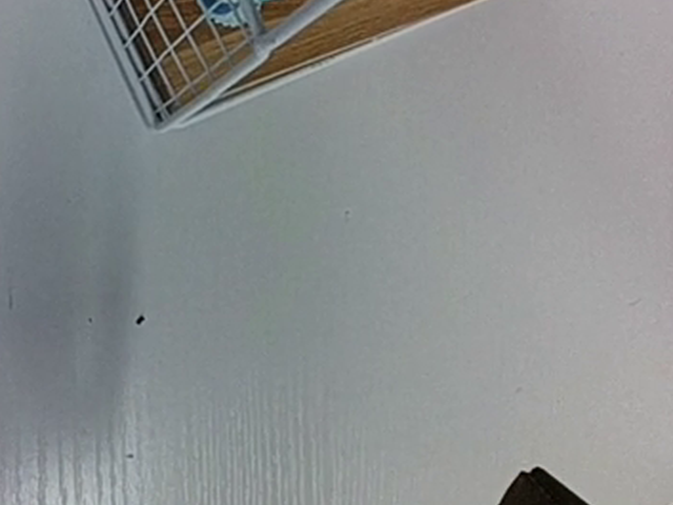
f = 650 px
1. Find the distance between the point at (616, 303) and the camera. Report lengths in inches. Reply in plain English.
In camera coordinates, the point at (616, 303) has a depth of 14.4 inches.
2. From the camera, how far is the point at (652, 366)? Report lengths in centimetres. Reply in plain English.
The point at (652, 366) lies at roughly 39.0 centimetres from the camera.
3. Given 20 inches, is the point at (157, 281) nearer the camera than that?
Yes.
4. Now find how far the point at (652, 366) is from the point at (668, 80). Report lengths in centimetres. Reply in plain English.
The Euclidean distance from the point at (668, 80) to the point at (652, 366) measures 20.8 centimetres.
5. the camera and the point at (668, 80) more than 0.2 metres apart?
Yes.
